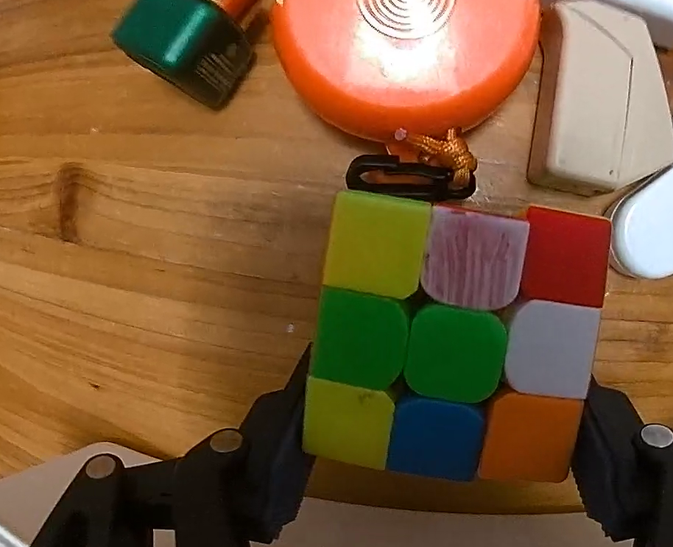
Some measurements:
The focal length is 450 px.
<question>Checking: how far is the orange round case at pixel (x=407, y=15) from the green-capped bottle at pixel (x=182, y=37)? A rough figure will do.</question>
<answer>6 centimeters</answer>
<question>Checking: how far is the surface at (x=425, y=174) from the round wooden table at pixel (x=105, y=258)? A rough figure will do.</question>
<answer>12 centimeters</answer>
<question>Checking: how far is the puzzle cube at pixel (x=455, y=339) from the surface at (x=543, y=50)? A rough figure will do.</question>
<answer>10 centimeters</answer>
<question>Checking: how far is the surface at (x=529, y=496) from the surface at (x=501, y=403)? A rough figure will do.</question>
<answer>9 centimeters</answer>
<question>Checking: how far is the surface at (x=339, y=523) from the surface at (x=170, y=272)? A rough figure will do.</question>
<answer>10 centimeters</answer>
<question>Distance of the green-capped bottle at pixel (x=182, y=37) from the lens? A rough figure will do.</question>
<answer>11 centimeters</answer>
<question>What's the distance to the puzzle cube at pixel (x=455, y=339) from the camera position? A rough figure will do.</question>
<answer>8 centimeters</answer>
